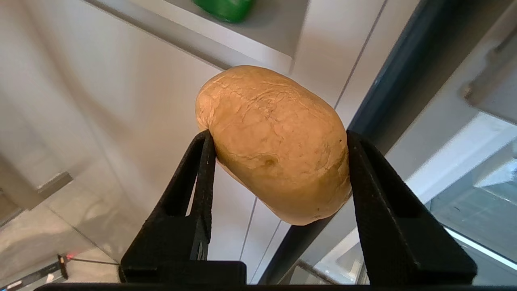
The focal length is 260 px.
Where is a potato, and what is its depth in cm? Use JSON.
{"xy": [274, 141], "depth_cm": 10.2}
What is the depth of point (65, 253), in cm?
107.8
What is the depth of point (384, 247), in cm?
7.6
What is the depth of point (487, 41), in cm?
14.2
